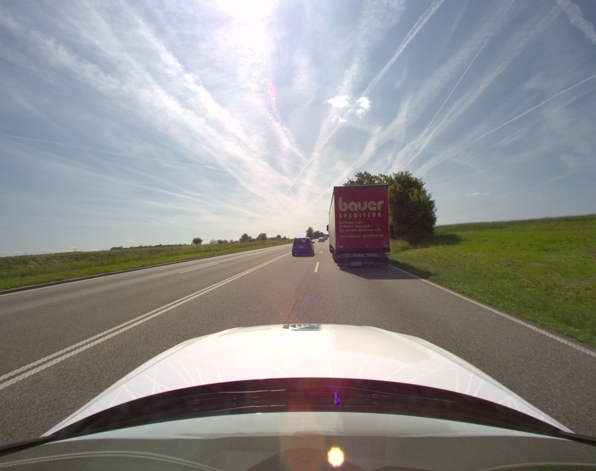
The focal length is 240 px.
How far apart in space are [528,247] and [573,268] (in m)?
5.96

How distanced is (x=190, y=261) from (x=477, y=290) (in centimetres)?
1725

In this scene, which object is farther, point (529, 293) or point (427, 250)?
point (427, 250)

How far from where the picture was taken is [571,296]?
5.60 metres

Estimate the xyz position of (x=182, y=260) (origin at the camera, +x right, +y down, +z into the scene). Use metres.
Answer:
(-8.45, 1.80, 17.32)

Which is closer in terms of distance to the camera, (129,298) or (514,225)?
(129,298)

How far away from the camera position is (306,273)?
10060 mm

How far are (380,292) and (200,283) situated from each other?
6.06 m

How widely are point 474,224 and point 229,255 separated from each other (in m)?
38.9

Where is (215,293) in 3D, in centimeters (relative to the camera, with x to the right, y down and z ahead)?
(-231, 160, 664)

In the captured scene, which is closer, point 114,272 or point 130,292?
point 130,292

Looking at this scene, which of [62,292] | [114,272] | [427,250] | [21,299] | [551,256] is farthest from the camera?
[427,250]

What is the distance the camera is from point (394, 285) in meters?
7.18

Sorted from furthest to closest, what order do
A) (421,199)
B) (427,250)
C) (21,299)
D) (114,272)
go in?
(421,199), (427,250), (114,272), (21,299)

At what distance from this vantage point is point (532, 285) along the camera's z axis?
6.77 metres

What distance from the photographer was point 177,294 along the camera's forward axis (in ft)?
22.2

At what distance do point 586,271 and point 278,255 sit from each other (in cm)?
1677

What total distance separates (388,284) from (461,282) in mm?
2171

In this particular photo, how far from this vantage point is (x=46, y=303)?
6172 millimetres

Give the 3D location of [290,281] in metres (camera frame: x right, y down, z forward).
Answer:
(-0.27, 1.59, 8.27)

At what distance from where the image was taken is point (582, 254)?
996 centimetres

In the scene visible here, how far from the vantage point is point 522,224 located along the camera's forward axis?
1343 inches

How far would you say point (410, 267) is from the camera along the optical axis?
10.7 metres
